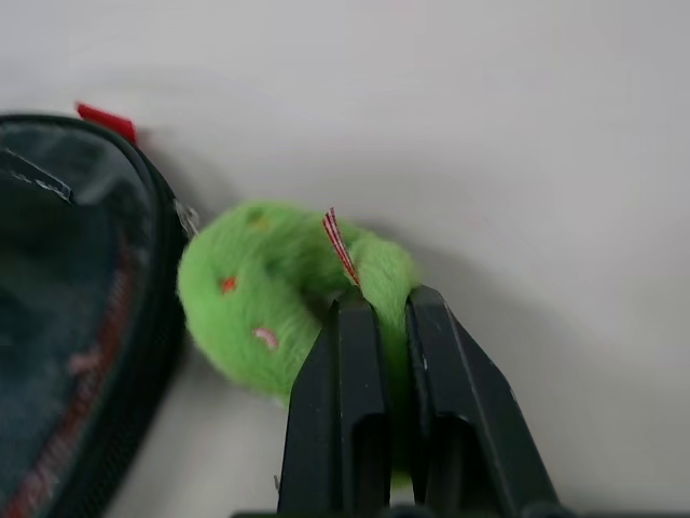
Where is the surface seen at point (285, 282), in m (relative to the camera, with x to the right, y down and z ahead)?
(-0.012, 0.005, 0.091)

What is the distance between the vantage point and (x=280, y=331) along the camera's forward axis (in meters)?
0.084

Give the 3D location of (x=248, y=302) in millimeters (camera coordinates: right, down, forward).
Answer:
(-18, 9, 85)

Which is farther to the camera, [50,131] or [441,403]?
[50,131]

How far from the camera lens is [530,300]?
0.101 meters

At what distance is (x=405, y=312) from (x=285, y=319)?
0.079 feet

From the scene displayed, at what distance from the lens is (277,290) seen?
0.088m

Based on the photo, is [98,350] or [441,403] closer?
[441,403]

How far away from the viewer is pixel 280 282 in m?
0.090

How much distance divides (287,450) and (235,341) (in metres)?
0.030

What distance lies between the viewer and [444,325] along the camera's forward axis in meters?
0.074

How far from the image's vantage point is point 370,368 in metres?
0.065

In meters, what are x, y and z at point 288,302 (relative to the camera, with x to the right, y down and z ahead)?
(-0.010, 0.009, 0.088)

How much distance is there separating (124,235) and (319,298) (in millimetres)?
61

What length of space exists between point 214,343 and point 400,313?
38 millimetres

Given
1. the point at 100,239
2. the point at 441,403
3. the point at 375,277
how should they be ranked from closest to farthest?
the point at 441,403 < the point at 375,277 < the point at 100,239

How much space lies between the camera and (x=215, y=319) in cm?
8.6

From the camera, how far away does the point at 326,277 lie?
0.097 meters

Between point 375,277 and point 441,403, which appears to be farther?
point 375,277

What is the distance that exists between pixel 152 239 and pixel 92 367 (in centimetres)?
3.6

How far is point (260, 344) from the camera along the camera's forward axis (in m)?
0.083

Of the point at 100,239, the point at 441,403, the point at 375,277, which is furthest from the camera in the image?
the point at 100,239
